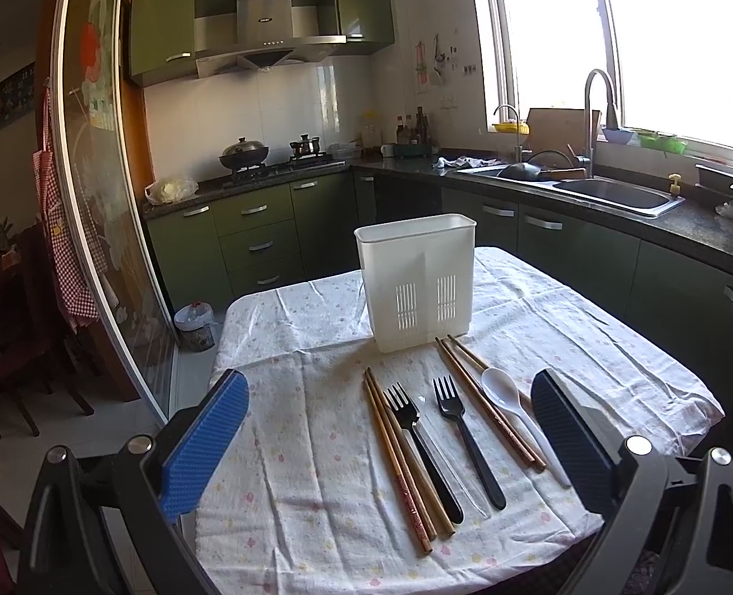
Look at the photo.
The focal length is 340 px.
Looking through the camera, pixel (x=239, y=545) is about 225 mm away.
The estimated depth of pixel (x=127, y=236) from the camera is 1341 mm.
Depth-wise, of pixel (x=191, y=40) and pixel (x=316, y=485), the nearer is pixel (x=316, y=485).
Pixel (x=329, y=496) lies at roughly 271 mm from the camera.
